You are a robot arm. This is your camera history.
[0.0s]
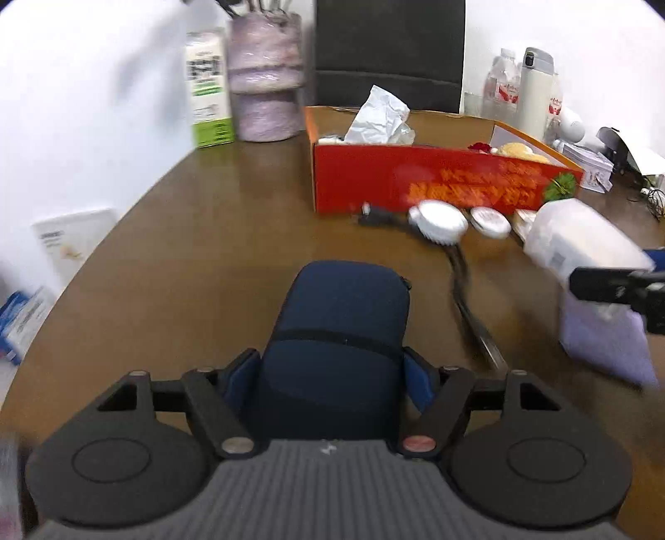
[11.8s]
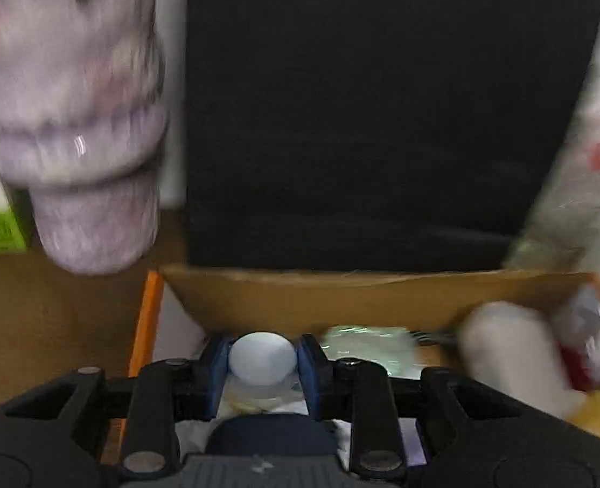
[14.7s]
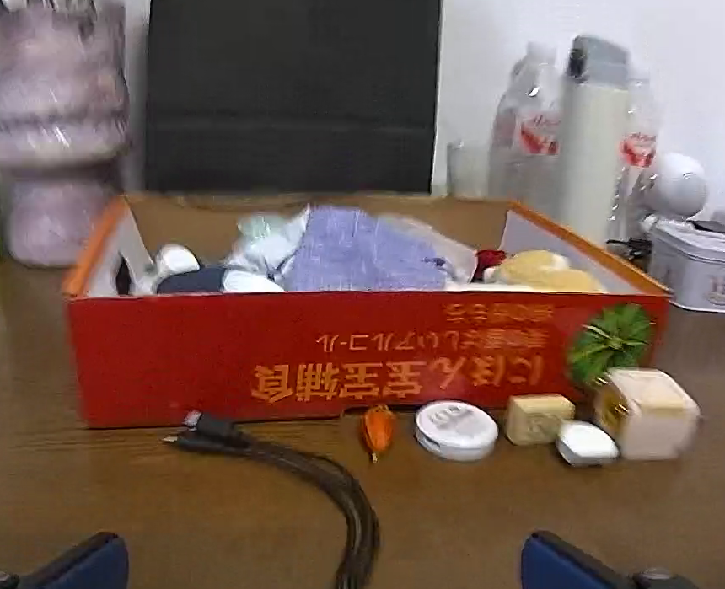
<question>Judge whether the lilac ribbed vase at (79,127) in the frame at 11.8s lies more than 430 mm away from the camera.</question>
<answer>no</answer>
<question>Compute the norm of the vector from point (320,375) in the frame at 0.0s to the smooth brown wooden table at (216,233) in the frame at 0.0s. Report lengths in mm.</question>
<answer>199 mm</answer>
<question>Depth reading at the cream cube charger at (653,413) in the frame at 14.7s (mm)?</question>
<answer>It's roughly 288 mm from the lens.</answer>
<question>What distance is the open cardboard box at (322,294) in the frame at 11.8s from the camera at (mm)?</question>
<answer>Somewhere near 228 mm.</answer>
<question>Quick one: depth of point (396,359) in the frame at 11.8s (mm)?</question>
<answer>Maybe 206 mm.</answer>
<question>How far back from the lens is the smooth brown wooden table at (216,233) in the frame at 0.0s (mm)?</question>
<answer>Around 269 mm.</answer>
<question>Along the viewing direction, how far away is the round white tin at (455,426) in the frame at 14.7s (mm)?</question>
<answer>Approximately 299 mm.</answer>
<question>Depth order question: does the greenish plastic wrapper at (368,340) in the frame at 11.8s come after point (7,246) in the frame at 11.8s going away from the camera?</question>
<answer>no</answer>
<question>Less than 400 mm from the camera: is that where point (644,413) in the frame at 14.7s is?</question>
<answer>yes</answer>
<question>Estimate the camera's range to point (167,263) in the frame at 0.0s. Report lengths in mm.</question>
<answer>I'd estimate 235 mm.</answer>
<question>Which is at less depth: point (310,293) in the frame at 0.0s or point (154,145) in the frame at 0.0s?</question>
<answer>Point (310,293) in the frame at 0.0s, by the look of it.</answer>
